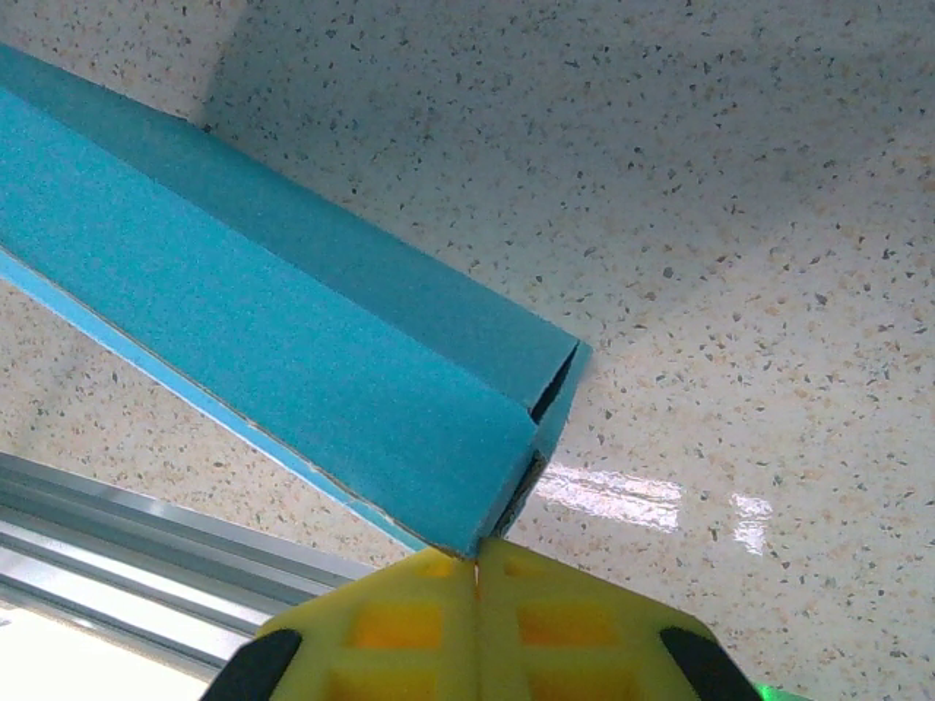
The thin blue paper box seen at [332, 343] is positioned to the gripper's left.
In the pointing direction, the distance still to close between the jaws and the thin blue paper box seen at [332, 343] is 16 millimetres.
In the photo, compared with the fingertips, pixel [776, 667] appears lower.
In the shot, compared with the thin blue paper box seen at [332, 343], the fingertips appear lower.
